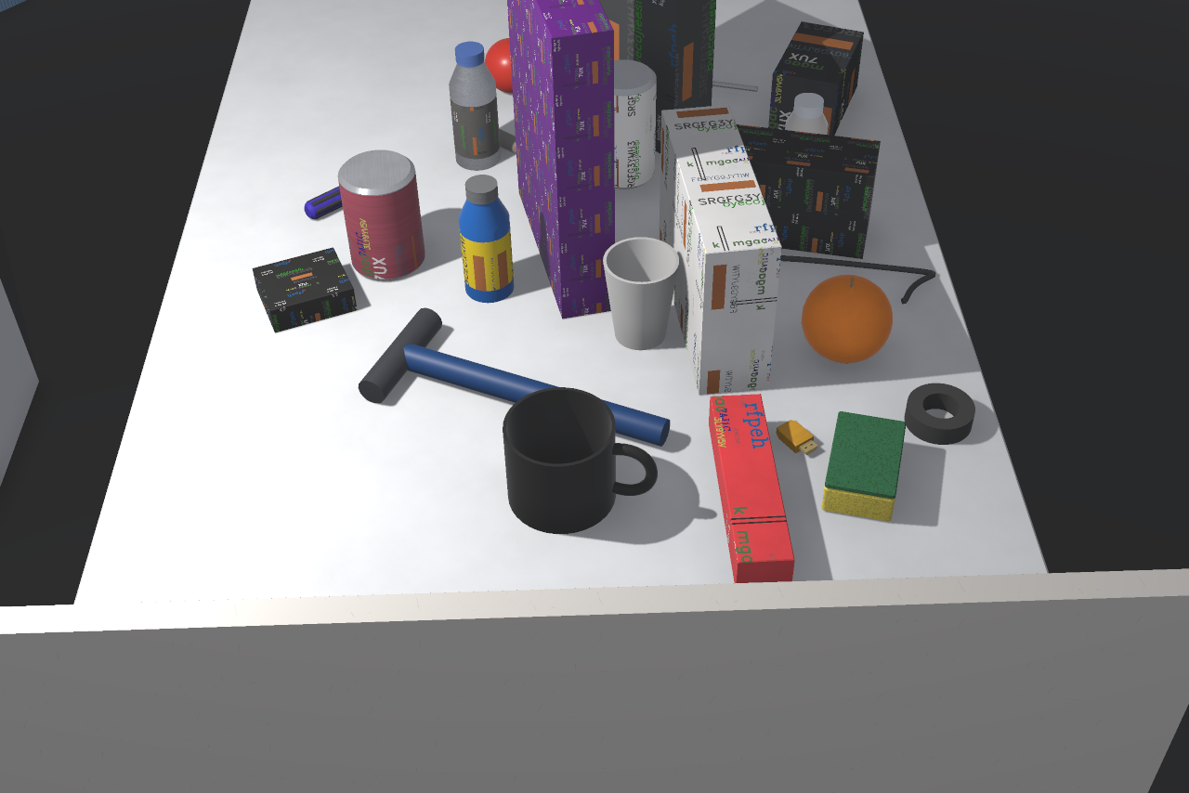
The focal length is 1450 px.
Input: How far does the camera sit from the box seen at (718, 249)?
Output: 120 centimetres, roughly.
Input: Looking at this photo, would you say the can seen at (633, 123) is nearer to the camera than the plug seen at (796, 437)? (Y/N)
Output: N
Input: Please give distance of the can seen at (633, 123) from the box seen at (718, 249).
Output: ~33 centimetres
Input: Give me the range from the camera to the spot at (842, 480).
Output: 119 centimetres or so.
